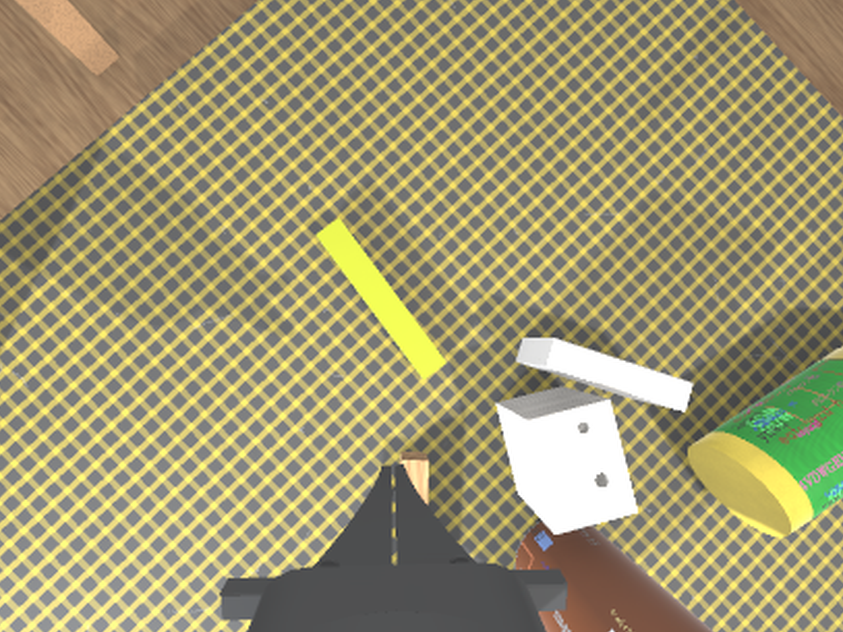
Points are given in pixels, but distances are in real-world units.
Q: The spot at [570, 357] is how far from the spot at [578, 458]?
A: ~0.055 metres
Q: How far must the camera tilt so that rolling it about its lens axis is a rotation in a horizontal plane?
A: ~7°
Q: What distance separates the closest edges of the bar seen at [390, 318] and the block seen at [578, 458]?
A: ~0.046 metres
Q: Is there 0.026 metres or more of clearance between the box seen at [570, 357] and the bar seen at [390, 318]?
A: Yes
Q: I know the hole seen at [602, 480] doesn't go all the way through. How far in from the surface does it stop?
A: ~0.010 metres
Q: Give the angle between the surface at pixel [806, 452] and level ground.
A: ~30°
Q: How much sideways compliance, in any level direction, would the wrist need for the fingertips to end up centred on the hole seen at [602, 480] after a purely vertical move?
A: ~0.117 metres
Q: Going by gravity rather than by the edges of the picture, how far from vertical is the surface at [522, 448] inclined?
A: ~0°
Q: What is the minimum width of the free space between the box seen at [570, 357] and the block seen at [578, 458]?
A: ~0.007 metres
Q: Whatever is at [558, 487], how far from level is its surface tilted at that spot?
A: ~1°
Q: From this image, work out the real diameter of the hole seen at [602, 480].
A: ~0.008 metres
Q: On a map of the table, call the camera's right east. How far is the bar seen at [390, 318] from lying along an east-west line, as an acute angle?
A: ~53°
